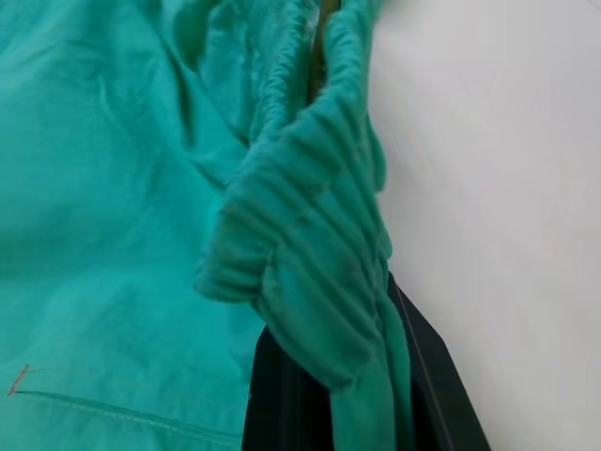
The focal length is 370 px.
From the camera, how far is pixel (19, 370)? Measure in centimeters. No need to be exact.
11
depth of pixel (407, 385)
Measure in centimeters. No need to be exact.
6
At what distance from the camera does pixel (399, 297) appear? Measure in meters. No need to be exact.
0.07
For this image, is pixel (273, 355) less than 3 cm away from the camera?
Nope
